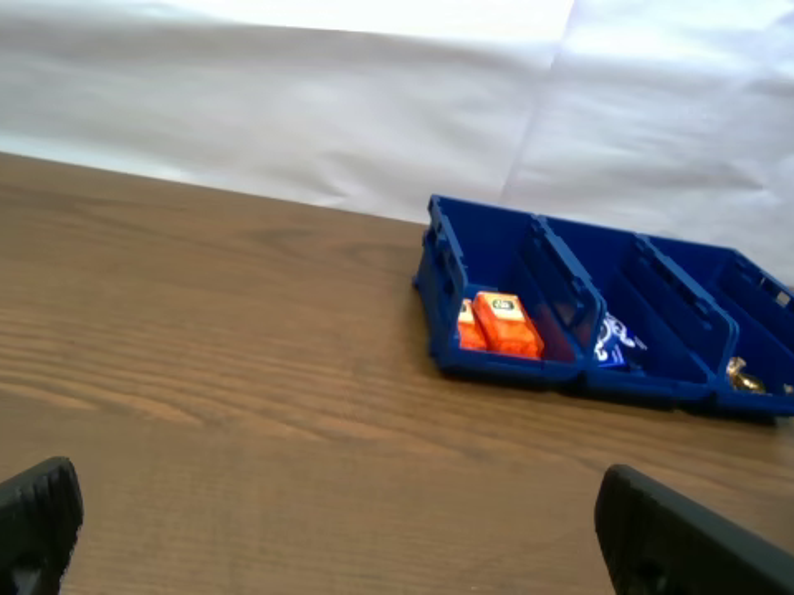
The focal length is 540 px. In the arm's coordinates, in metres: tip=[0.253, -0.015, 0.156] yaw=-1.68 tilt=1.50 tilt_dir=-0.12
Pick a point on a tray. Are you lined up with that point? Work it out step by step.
Tray: at (563, 248)
Going straight down, the gripper lands: below the image
Gap right in the image ≈ 0.177 m
Gap up in the image ≈ 0.322 m
Image right, in the arm's axes = (cos(yaw), sin(yaw)) = (cos(-1.68), sin(-1.68)) = (-0.109, -0.994)
Image up, in the arm's axes = (-sin(yaw), cos(yaw)) = (0.994, -0.109)
Move = gap right * image right + gap up * image up = 0.177 * (-0.109, -0.994) + 0.322 * (0.994, -0.109) = (0.301, -0.211) m
New position = tip + move = (0.253, -0.015) + (0.301, -0.211) = (0.554, -0.226) m
Length of the move = sqrt(0.301^2 + (-0.211)^2) = 0.368 m
Lined up (within 0.02 m)? 0.368 >= 0.02, so no
